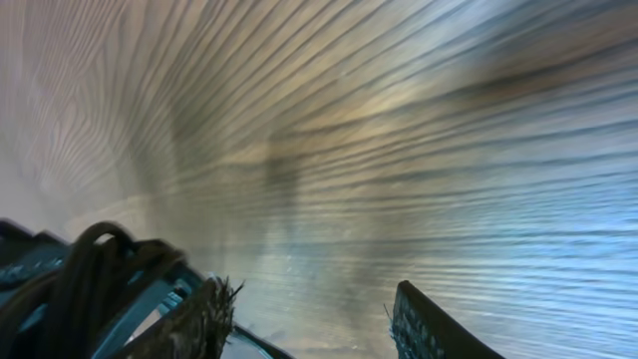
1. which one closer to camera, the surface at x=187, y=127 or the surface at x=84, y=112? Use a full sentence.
Looking at the surface at x=187, y=127 and the surface at x=84, y=112, what sits nearer the lens is the surface at x=187, y=127.
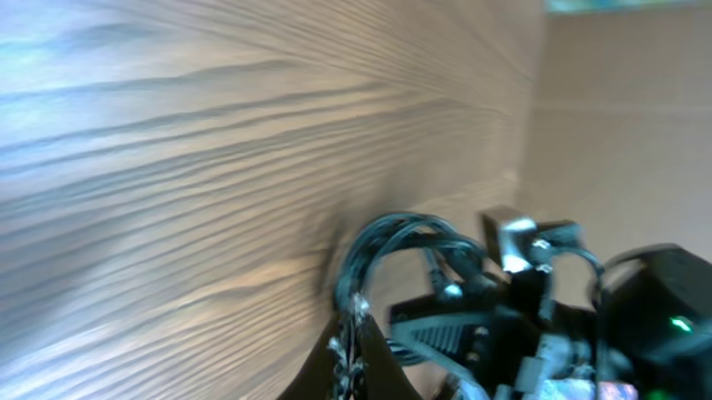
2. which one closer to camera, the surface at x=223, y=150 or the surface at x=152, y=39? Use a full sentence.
Looking at the surface at x=223, y=150 and the surface at x=152, y=39, what sits nearer the lens is the surface at x=152, y=39.
